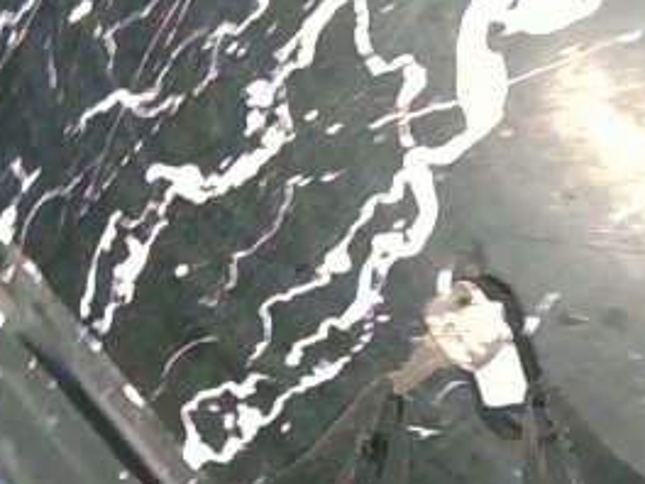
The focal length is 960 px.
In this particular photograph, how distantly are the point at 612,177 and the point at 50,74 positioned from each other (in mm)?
190

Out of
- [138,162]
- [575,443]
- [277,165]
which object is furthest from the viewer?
[138,162]

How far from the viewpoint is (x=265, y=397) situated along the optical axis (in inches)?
12.51

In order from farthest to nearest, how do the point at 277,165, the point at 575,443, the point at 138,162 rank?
the point at 138,162, the point at 277,165, the point at 575,443

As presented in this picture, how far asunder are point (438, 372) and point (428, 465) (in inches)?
1.25

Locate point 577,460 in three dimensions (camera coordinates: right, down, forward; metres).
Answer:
(0.029, 0.025, 0.105)

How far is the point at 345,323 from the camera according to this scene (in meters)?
0.293

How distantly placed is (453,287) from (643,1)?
9.4 centimetres

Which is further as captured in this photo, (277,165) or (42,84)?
(42,84)

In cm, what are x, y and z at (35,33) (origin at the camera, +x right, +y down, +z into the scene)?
(-9.1, -6.7, 33.0)

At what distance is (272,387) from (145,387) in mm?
54

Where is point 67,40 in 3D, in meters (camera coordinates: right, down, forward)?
(-0.080, -0.064, 0.324)

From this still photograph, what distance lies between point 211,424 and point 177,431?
16 mm

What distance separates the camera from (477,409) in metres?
0.276

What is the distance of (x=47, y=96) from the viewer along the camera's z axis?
334 millimetres

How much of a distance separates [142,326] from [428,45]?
14.5 centimetres

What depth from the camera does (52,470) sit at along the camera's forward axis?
15.27 inches

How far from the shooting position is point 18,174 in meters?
0.351

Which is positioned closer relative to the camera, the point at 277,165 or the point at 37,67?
the point at 277,165

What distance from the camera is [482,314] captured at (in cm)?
26.7

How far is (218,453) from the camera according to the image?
13.18 inches

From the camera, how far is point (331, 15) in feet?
0.886
